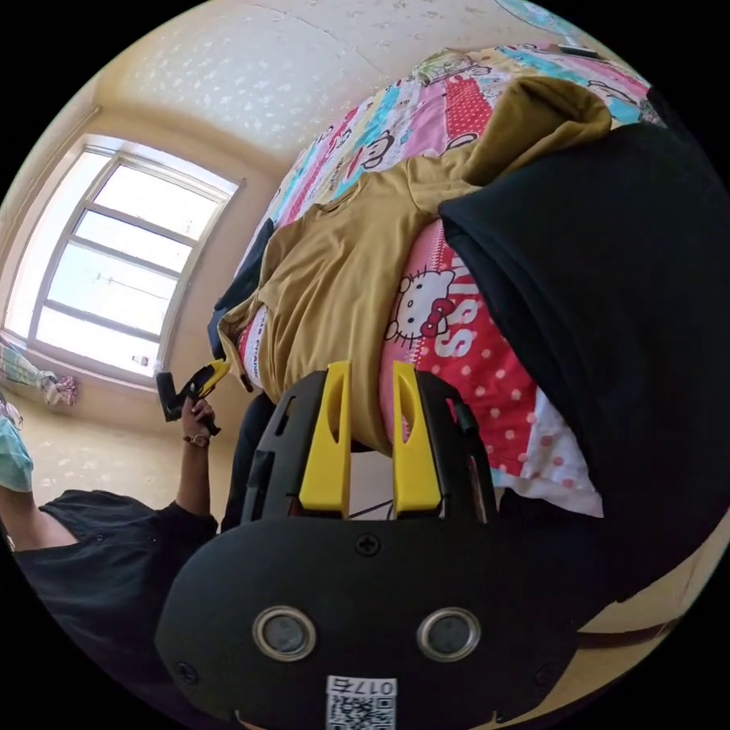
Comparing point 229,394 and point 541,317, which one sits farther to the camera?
point 229,394

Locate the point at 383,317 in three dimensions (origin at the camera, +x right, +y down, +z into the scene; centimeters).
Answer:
(2.1, -5.7, 26.1)

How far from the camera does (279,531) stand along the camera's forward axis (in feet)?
0.147

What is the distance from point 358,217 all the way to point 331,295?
18.2 centimetres

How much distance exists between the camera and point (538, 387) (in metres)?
0.145

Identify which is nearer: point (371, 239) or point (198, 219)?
point (371, 239)

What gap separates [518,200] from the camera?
0.364ft

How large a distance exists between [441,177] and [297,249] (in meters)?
0.382

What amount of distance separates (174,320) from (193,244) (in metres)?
0.704

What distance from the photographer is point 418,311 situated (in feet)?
0.769

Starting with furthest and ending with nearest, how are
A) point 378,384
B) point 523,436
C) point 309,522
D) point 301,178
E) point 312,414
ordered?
point 301,178, point 378,384, point 523,436, point 312,414, point 309,522

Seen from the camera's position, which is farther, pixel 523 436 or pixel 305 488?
pixel 523 436

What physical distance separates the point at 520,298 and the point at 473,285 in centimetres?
6.0

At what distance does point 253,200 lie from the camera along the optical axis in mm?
1561

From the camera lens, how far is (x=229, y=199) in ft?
4.751

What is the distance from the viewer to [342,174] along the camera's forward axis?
0.556m

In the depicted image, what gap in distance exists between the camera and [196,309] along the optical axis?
1.467m

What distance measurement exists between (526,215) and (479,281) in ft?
0.291

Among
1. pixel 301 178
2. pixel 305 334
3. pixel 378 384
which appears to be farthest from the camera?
pixel 301 178

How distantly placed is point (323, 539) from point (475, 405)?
171mm

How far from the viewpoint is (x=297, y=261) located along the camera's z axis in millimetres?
475

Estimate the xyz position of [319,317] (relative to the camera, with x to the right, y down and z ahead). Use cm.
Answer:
(-7.3, -7.6, 35.5)

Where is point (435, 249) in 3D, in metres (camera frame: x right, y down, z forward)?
(0.083, -0.138, 0.242)
